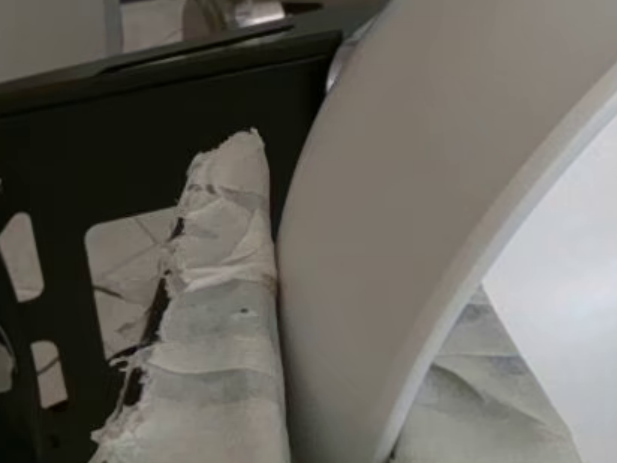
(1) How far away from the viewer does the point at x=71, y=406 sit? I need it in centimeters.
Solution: 32.5 cm
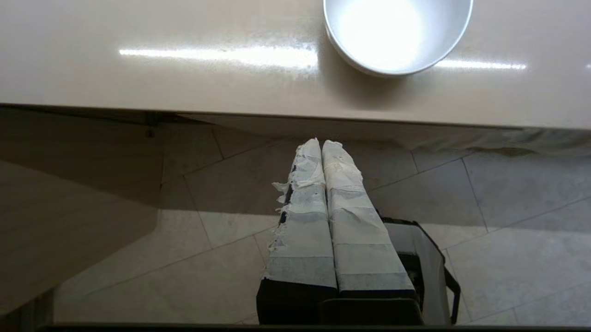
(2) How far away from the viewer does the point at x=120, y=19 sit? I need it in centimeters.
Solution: 29.5 cm
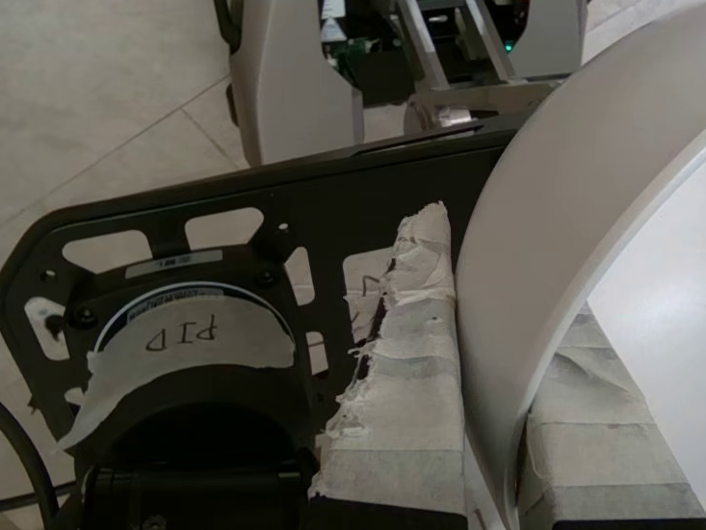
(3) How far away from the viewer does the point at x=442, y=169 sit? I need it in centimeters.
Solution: 29.5 cm
